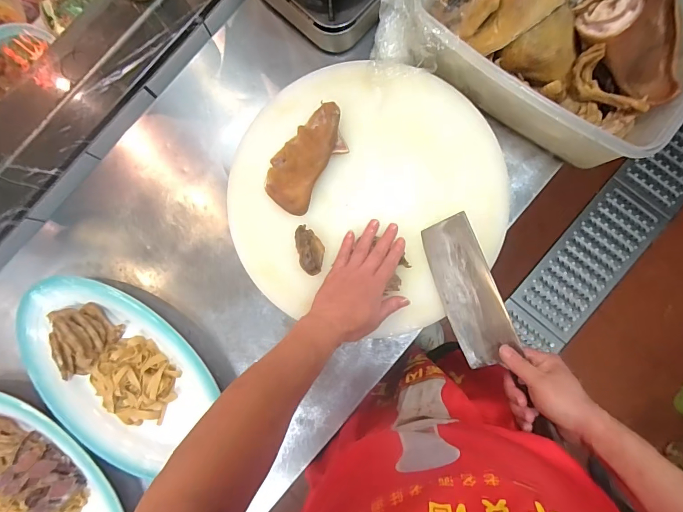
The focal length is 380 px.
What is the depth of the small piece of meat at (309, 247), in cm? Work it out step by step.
Opposite edges: (304, 224), (316, 275)
Actual size ≈ 7.6 cm
Apparent size = √((316 - 304)² + (275 - 224)²) = 52 px
Depth = focal length × actual size / apparent size = 380 × 7.6 / 52 = 55.5 cm
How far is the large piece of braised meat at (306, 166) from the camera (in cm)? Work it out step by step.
Opposite edges: (334, 102), (284, 210)
Actual size ≈ 17.8 cm
Apparent size = √((334 - 284)² + (210 - 102)²) = 119 px
Depth = focal length × actual size / apparent size = 380 × 17.8 / 119 = 56.8 cm
